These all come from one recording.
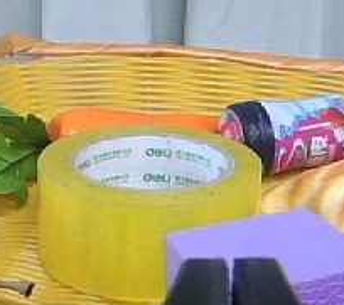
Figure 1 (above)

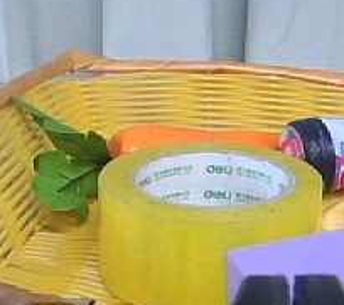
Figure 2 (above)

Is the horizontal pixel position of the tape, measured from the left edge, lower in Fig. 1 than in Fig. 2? yes
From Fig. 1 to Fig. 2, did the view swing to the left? yes
